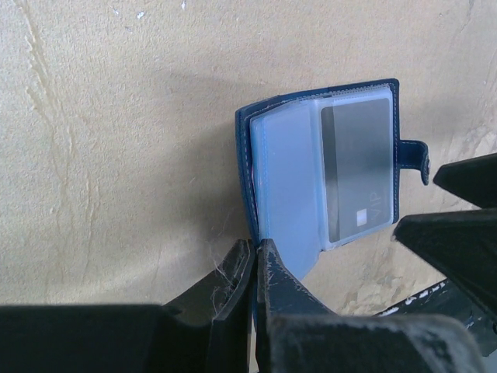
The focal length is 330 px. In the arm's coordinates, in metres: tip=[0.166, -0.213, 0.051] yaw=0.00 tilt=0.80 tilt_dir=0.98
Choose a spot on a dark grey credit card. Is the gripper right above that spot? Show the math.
Dark grey credit card: pixel (357, 139)
Going straight down, the gripper lands at: (221, 222)
Offset right in the image ≈ 0.085 m
Offset up in the image ≈ 0.044 m
Image right, in the arm's axes = (cos(yaw), sin(yaw)) = (cos(0.00), sin(0.00)) = (1.000, 0.000)
Image up, in the arm's axes = (-sin(yaw), cos(yaw)) = (0.000, 1.000)
Move = offset right × image right + offset up × image up = 0.085 × (1.000, 0.000) + 0.044 × (0.000, 1.000) = (0.085, 0.044) m
Target = tip + move = (0.166, -0.213) + (0.085, 0.044) = (0.251, -0.169) m
Distance to move = √(0.085² + 0.044²) = 0.096 m
Lined up (within 0.02 m)? 0.096 ≥ 0.02, so no
